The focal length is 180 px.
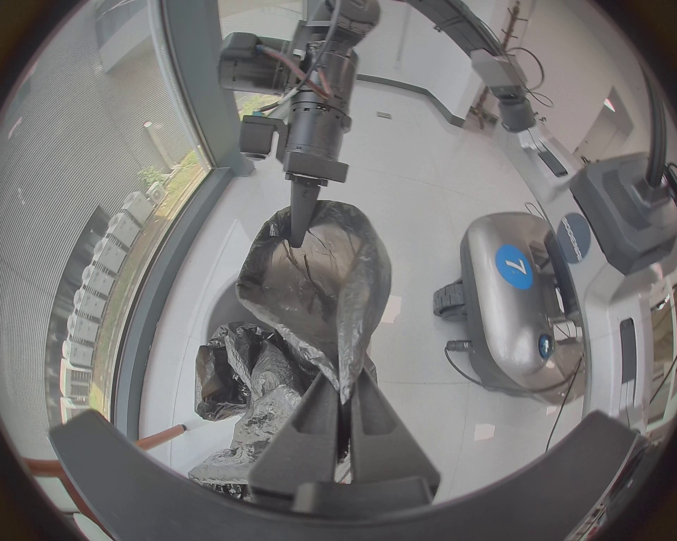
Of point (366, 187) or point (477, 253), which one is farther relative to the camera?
point (366, 187)

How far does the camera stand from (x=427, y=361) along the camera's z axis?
428mm

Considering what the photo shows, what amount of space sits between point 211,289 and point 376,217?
58.2cm

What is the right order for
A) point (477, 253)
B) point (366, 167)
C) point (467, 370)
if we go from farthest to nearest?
point (366, 167)
point (467, 370)
point (477, 253)

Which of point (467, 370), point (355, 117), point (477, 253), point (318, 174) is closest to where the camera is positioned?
point (318, 174)

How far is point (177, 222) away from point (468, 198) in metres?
1.23

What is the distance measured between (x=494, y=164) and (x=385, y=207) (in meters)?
1.22

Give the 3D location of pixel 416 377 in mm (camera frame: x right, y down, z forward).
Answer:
(201, 276, 409)

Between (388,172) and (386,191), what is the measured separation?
14.6cm

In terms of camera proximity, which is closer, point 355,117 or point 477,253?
point 477,253

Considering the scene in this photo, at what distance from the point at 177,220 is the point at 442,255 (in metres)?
0.93

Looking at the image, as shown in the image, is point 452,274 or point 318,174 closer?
point 318,174

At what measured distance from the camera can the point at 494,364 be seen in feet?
0.79

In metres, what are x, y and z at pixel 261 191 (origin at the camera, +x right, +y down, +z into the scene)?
(-0.300, -0.310, 0.648)

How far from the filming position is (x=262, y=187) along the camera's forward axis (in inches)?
25.85

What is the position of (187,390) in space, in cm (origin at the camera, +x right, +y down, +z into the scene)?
(-39.7, 31.5, 34.0)

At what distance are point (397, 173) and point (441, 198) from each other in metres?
0.23

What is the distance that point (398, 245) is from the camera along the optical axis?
58.0cm

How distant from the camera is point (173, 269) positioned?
1.493 ft

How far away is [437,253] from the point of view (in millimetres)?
580

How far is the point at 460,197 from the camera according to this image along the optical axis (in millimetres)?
737

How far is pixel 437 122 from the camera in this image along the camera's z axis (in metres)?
1.23

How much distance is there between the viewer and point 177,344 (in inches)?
15.26
